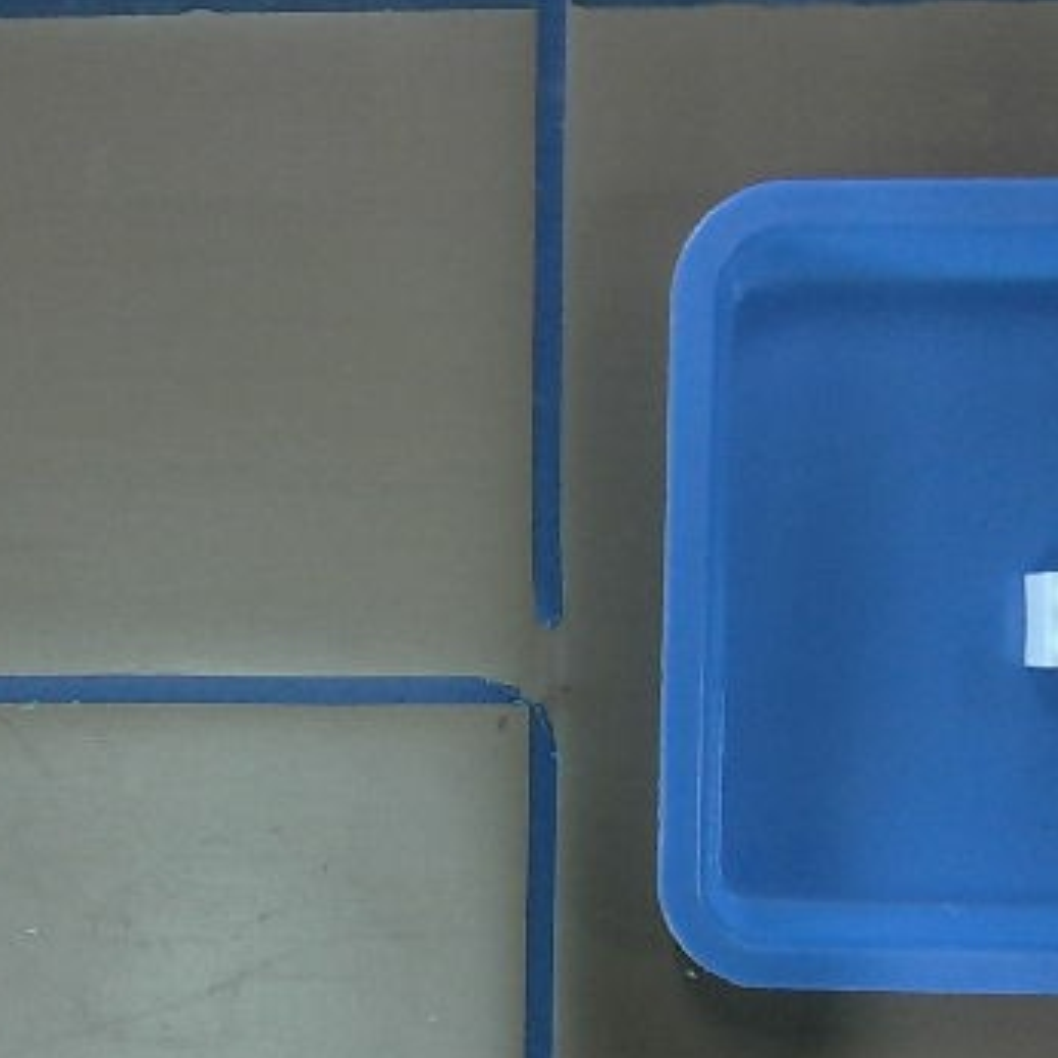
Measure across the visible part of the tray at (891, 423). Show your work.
Real size ≈ 26.6 cm
Edge pixels: (1018, 181), (1018, 992)
Size in the image = 992 - 181 = 811 px
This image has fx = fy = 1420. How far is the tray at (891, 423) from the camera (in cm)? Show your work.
Distance = focal length · real size / size in the image = 1420 · 26.6 / 811 = 46.6 cm
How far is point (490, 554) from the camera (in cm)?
50.5
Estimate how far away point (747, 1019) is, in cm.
51.4
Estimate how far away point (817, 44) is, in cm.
48.6
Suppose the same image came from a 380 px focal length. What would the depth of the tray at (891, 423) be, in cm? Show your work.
Distance = focal length · real size / size in the image = 380 · 26.6 / 811 = 12.5 cm
